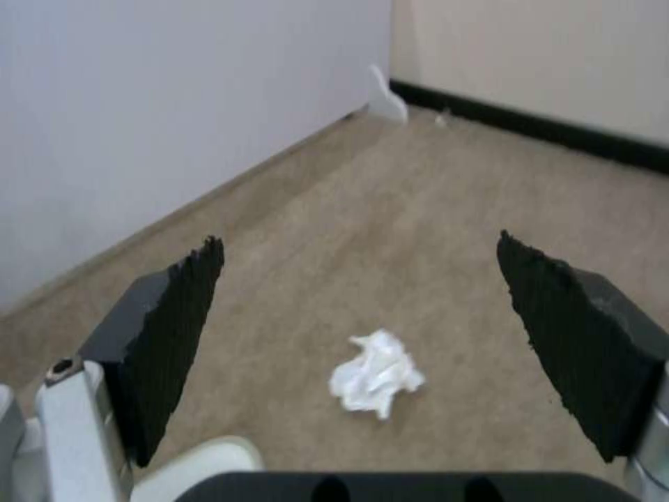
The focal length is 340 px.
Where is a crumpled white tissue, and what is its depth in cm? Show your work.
Pixel: (377, 372)
Edges: (341, 404), (403, 345)
Apparent span = sqrt((403 - 341)^2 + (404 - 345)^2) = 86 px
Actual span: about 10.2 cm
Depth = focal length * actual span / apparent span = 340 * 10.2 / 86 = 40.3 cm
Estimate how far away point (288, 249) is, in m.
0.618
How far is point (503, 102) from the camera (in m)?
0.897
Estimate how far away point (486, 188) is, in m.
0.726
